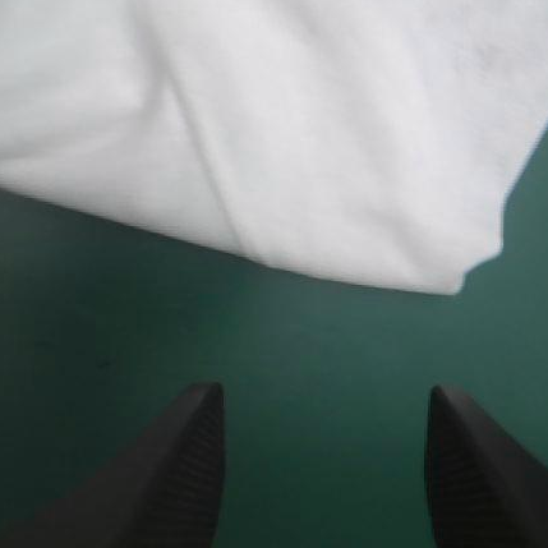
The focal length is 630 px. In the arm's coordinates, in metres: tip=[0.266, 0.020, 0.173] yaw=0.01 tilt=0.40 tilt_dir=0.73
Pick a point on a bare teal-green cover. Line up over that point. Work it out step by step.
Bare teal-green cover: pixel (335, 359)
Going straight down, the gripper lands at: (237, 329)
Offset right in the image: about 0.035 m
Offset up in the image: about -0.012 m
Image right, in the arm's axes = (cos(yaw), sin(yaw)) = (cos(0.01), sin(0.01)) = (1.000, 0.010)
Image up, in the arm's axes = (-sin(yaw), cos(yaw)) = (-0.010, 1.000)
Move = offset right * image right + offset up * image up = 0.035 * (1.000, 0.010) + (-0.012) * (-0.010, 1.000) = (0.035, -0.012) m
Goal = tip + move = (0.266, 0.020) + (0.035, -0.012) = (0.301, 0.008) m
Distance to move = sqrt(0.035^2 + (-0.012)^2) = 0.037 m
Lined up before moving (within 0.02 m)? 0.037 >= 0.02, so no
